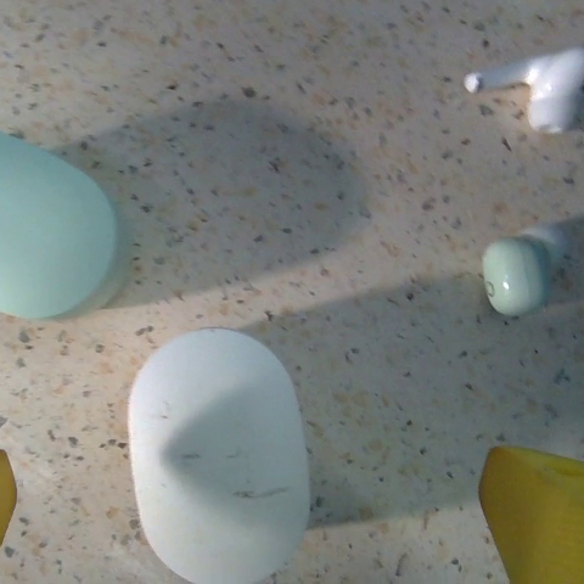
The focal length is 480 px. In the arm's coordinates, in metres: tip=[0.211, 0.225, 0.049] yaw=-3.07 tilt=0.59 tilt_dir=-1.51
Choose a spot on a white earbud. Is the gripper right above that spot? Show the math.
White earbud: pixel (557, 78)
Where the gripper would land: (245, 457)
Offset right in the image ≈ 0.088 m
Offset up in the image ≈ 0.097 m
Image right, in the arm's axes = (cos(yaw), sin(yaw)) = (cos(-3.07), sin(-3.07)) = (-0.997, -0.072)
Image up, in the arm's axes = (-sin(yaw), cos(yaw)) = (0.072, -0.997)
Move = offset right * image right + offset up * image up = 0.088 * (-0.997, -0.072) + 0.097 * (0.072, -0.997) = (-0.081, -0.103) m
Goal = tip + move = (0.211, 0.225) + (-0.081, -0.103) = (0.130, 0.122) m
Length of the move = sqrt((-0.081)^2 + (-0.103)^2) = 0.131 m
Lined up (within 0.02 m)? 0.131 >= 0.02, so no
